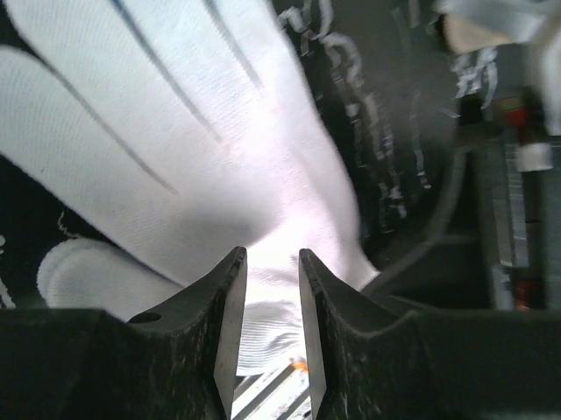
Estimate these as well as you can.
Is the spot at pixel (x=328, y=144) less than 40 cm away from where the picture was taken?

Yep

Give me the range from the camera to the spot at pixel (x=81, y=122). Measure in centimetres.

Somewhere near 12.2 cm.

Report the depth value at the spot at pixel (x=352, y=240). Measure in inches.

Somewhere near 8.0 in.

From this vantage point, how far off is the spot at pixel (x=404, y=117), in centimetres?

I'd estimate 21.9 cm.

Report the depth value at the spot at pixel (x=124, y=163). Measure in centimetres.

Roughly 13.3 cm from the viewpoint.

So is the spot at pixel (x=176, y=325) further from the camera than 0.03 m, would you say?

Yep

